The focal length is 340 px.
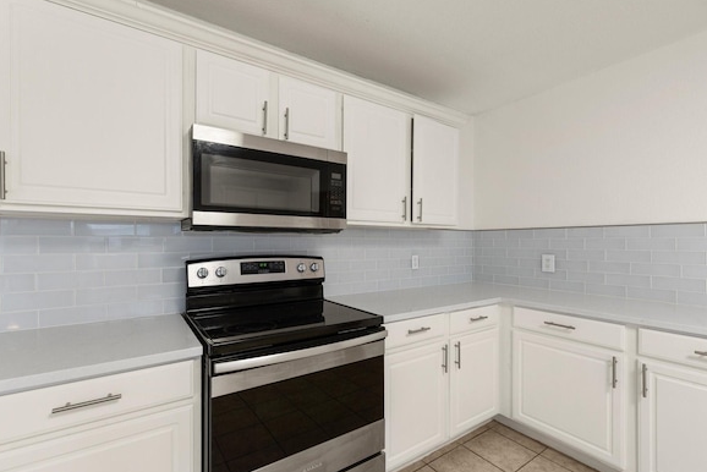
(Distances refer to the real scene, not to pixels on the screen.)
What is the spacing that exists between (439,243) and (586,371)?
129 centimetres

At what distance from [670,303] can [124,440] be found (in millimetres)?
2693

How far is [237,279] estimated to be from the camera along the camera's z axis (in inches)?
66.6

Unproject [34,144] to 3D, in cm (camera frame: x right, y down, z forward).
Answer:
(-108, -31, 114)

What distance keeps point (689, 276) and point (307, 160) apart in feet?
7.08

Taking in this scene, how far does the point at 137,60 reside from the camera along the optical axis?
4.31 feet

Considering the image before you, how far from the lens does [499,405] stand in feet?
7.48

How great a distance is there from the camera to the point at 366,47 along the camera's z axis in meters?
1.92

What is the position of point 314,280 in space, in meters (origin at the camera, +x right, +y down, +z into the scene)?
(-0.22, 0.26, 1.97)

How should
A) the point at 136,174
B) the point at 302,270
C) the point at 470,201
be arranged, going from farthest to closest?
1. the point at 470,201
2. the point at 302,270
3. the point at 136,174

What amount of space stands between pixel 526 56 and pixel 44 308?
2754 millimetres

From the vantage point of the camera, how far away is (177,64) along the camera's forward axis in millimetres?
1394

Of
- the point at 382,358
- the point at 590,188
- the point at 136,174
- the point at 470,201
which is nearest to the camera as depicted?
the point at 136,174

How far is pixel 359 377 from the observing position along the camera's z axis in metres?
1.50

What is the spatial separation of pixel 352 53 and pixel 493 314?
1.83 metres

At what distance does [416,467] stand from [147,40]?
2462 mm

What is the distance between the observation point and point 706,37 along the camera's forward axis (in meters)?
1.87

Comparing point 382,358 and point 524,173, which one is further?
point 524,173

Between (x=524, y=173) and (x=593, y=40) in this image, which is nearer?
(x=593, y=40)

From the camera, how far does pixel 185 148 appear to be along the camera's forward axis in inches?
55.9

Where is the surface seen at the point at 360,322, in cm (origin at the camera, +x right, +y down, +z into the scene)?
(3, 38, 151)

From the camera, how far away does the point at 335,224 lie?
1.72 m

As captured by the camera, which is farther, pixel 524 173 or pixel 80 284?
pixel 524 173
